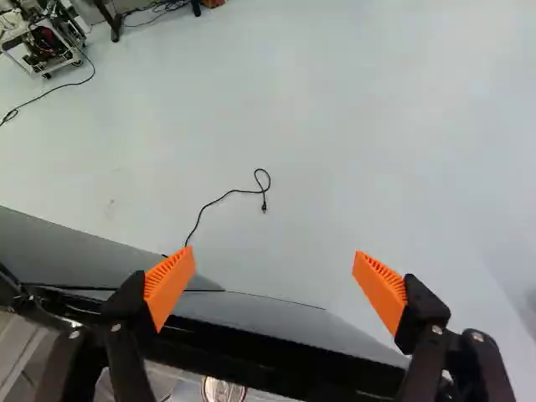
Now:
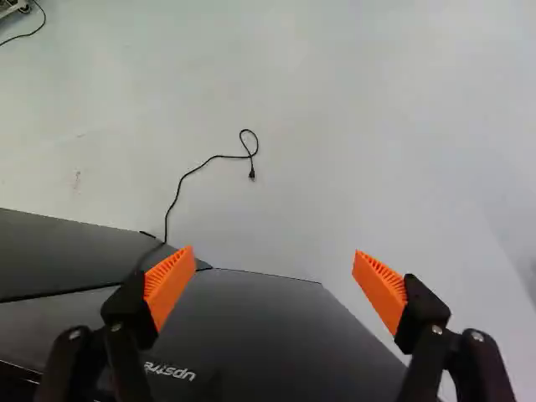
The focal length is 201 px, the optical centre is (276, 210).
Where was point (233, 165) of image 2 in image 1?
[247, 199]
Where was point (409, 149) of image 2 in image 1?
[402, 189]
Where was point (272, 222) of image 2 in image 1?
[281, 250]
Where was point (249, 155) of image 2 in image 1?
[262, 190]
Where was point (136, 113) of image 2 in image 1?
[168, 153]
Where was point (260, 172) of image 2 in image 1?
[271, 206]
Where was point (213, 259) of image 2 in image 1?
[226, 283]
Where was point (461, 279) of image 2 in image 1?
[458, 310]
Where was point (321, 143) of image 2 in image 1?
[325, 182]
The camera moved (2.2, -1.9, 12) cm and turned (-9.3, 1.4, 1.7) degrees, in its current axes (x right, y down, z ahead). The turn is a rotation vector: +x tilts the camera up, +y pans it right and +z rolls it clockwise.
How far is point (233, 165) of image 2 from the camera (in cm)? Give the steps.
In image 1: (247, 199)
Lens distortion: small
Corrected for the turn = (247, 199) rotated by (9.3, -1.4, -1.7) degrees = (240, 167)
Parallax in x = 240 - 233 = 7 px, too small to triangulate
Depth: about 102.3 cm
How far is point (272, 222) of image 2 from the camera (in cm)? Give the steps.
In image 1: (281, 250)
Lens distortion: small
Corrected for the turn = (281, 250) rotated by (9.3, -1.4, -1.7) degrees = (277, 217)
Parallax in x = 277 - 272 = 5 px, too small to triangulate
Depth: about 94.4 cm
